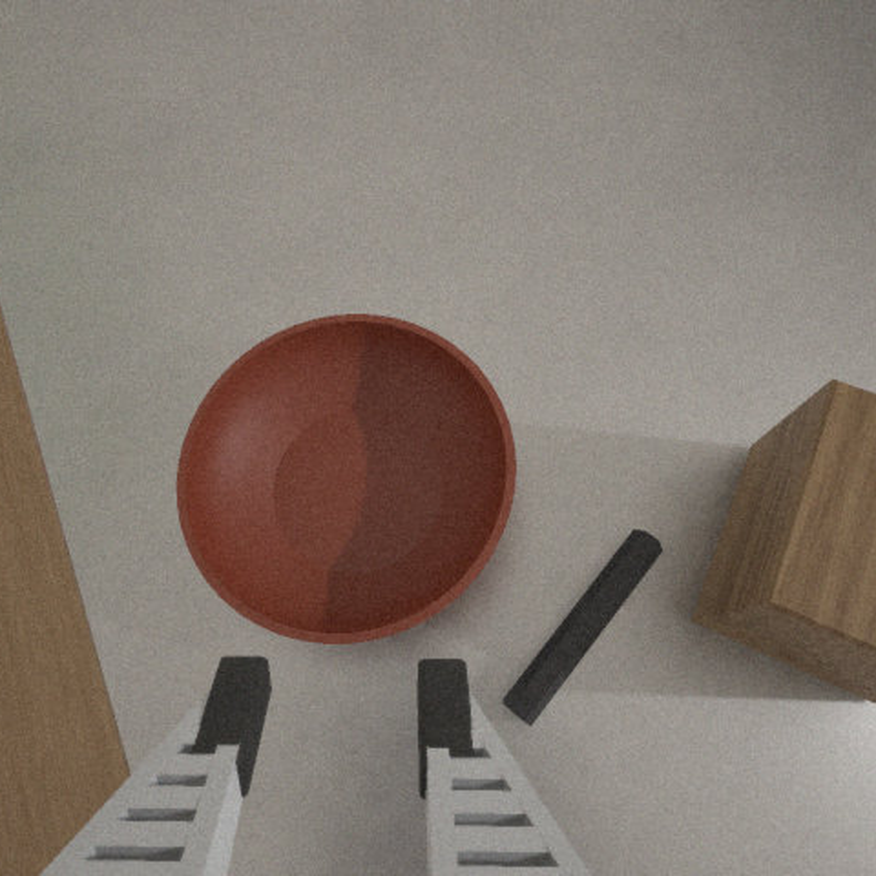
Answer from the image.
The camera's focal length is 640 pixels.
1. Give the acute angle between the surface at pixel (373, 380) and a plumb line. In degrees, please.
55°.
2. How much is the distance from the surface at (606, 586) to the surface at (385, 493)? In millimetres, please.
71 millimeters.
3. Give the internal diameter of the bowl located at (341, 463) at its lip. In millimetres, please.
93 millimeters.
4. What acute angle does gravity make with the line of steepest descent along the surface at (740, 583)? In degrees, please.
0°.
